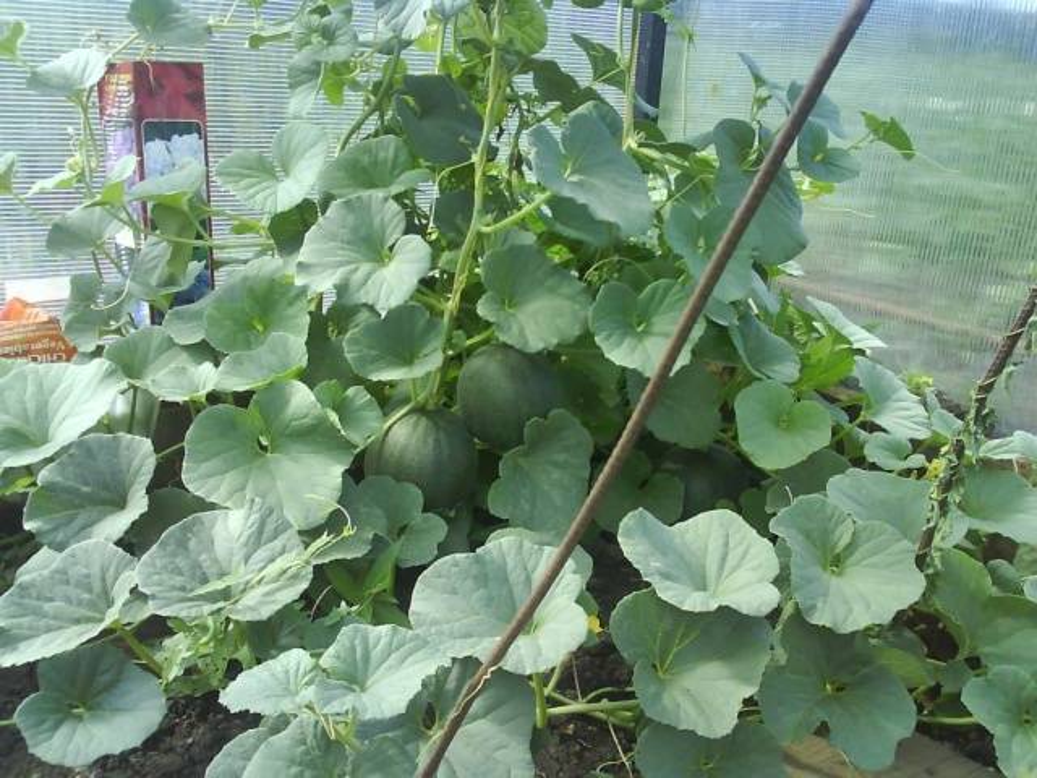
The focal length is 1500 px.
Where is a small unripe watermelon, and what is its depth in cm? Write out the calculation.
Pixel: (426, 456)
Edges: (376, 440), (475, 474)
Apparent size = sqrt((475 - 376)^2 + (474 - 440)^2) = 105 px
Physical size: about 11.7 cm
Distance from the camera = focal length * physical size / apparent size = 1500 * 11.7 / 105 = 167.1 cm
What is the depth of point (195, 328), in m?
1.734
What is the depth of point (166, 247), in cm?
184.8
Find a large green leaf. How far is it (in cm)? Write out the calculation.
Pixel: (493, 603)
Edges: (413, 594), (585, 618)
Apparent size = sqrt((585 - 413)^2 + (618 - 594)^2) = 174 px
Physical size: about 15.9 cm
Distance from the camera = focal length * physical size / apparent size = 1500 * 15.9 / 174 = 137.1 cm
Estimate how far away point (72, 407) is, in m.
1.600
